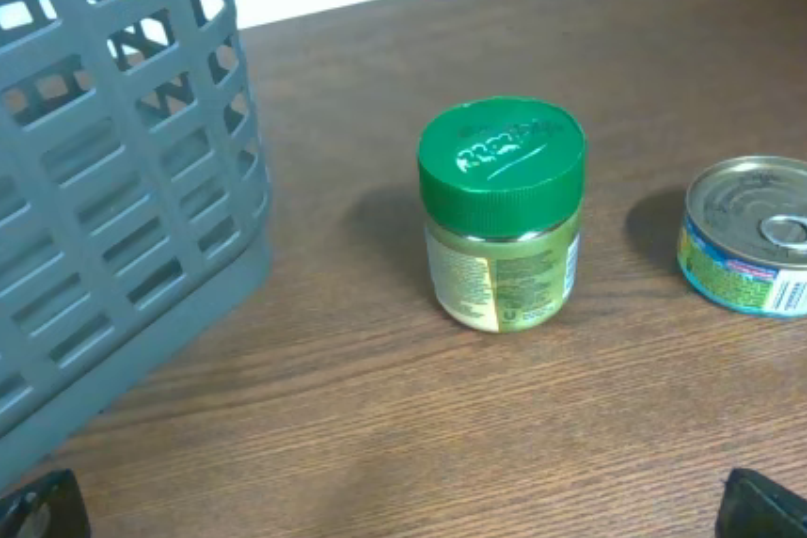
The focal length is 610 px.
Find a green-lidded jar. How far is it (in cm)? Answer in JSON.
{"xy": [501, 151], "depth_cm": 23.7}
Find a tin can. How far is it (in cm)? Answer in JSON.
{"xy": [781, 222], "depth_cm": 26.4}
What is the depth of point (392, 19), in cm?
53.4
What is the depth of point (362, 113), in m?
0.431
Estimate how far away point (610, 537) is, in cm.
21.4
